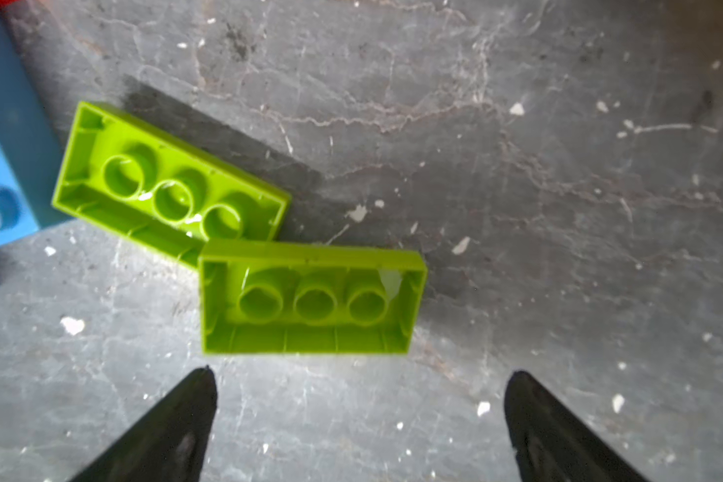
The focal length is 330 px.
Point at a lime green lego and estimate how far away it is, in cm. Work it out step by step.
Location: (147, 187)
Edges: (144, 245), (189, 145)
Size in pixels = √((189 - 144)² + (245 - 145)²) = 110 px
Actual size ≈ 3.2 cm
Distance from the camera = focal length × actual size / size in pixels = 330 × 3.2 / 110 = 9.6 cm
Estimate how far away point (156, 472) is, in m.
0.068
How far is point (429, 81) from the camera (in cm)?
10.4
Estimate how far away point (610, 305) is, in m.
0.117
